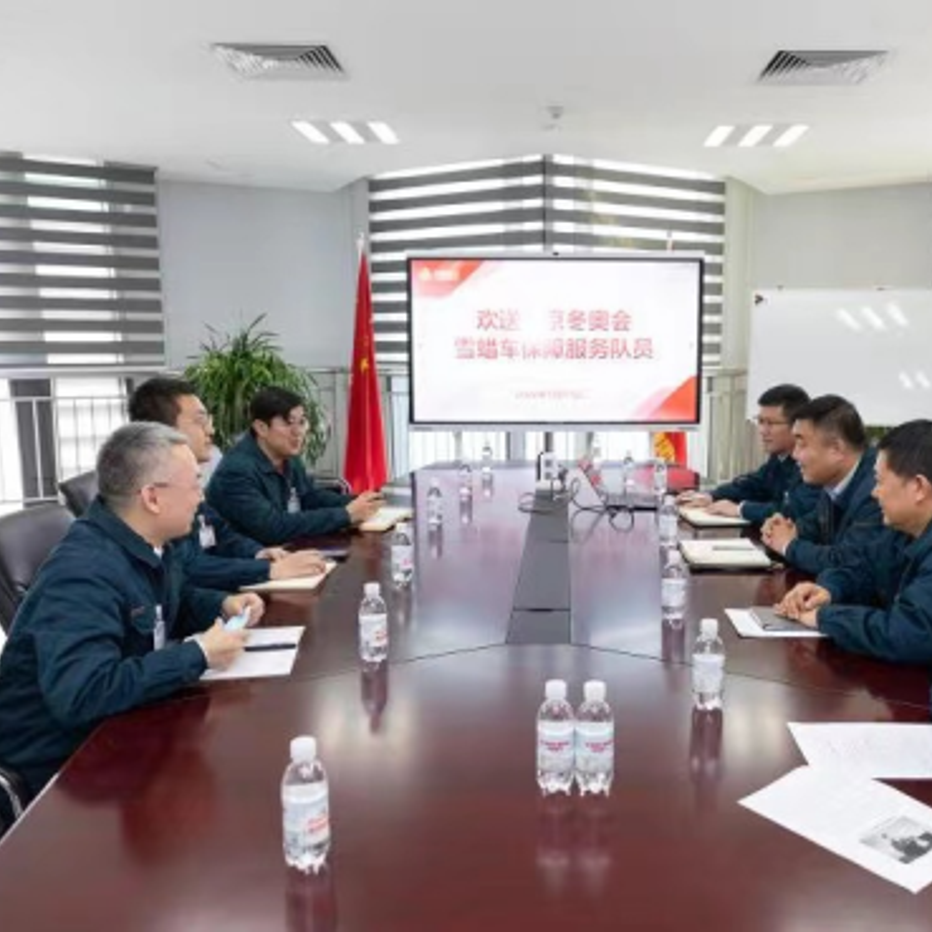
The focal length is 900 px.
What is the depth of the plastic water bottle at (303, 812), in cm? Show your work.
Endpoints: (304, 734), (307, 873)
Actual span ≈ 16.7 cm
Span in pixels = √((307 − 304)² + (873 − 734)²) = 139 px
Distance = focal length × actual span / span in pixels = 900 × 16.7 / 139 = 108.1 cm
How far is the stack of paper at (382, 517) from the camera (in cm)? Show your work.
Endpoints: (361, 531), (407, 507)
Actual span ≈ 18.2 cm
Span in pixels = √((407 − 361)² + (531 − 507)²) = 52 px
Distance = focal length × actual span / span in pixels = 900 × 18.2 / 52 = 315.0 cm
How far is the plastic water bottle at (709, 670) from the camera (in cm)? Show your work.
Endpoints: (707, 618), (707, 710)
Actual span ≈ 16.1 cm
Span in pixels = 710 − 618 = 92 px
Distance = focal length × actual span / span in pixels = 900 × 16.1 / 92 = 157.5 cm
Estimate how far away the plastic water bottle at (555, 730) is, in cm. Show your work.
Endpoints: (555, 679), (555, 794)
Actual span ≈ 16.0 cm
Span in pixels = 794 − 679 = 115 px
Distance = focal length × actual span / span in pixels = 900 × 16.0 / 115 = 125.2 cm
